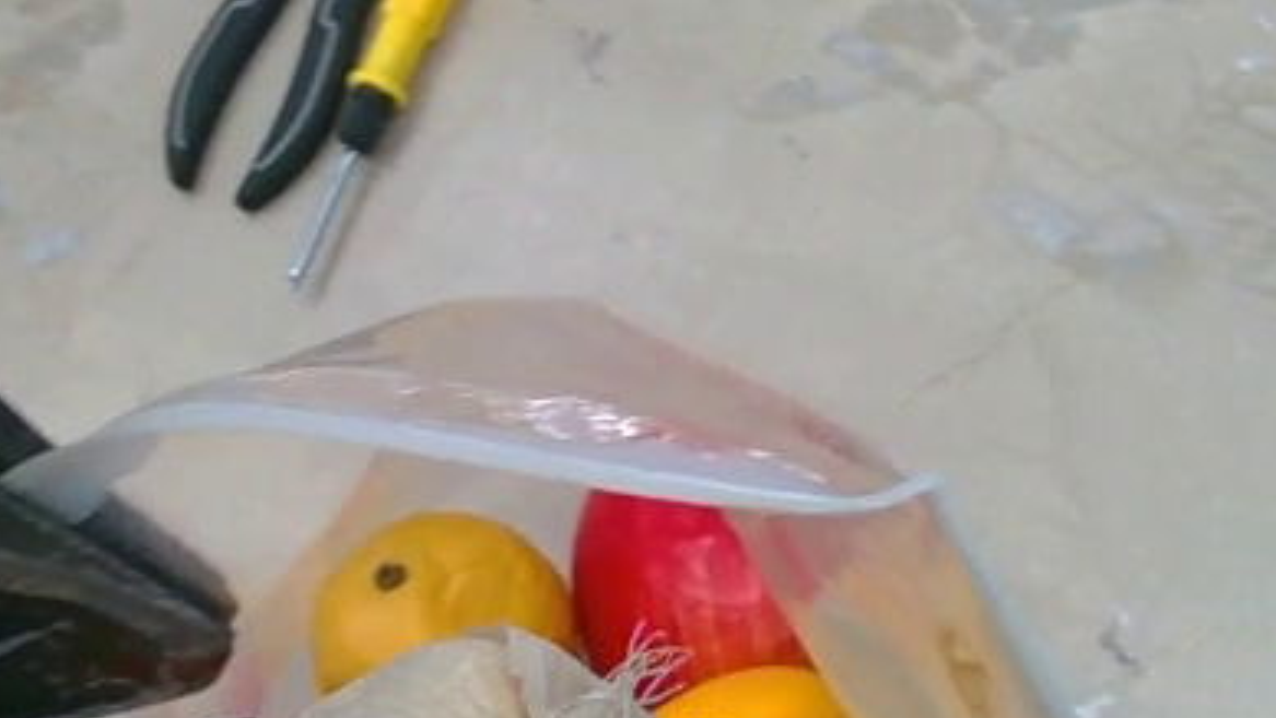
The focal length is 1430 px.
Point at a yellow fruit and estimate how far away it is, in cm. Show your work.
Location: (447, 572)
Opposite edges: (314, 613), (560, 571)
Size in pixels = sqrt((560 - 314)**2 + (613 - 571)**2) = 250 px
True size ~ 5.4 cm
Distance = focal length * true size / size in pixels = 1430 * 5.4 / 250 = 30.9 cm
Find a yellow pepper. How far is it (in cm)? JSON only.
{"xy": [765, 703], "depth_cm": 28.1}
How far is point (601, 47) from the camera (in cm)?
43.8
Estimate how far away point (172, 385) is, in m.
0.445
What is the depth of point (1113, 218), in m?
0.380
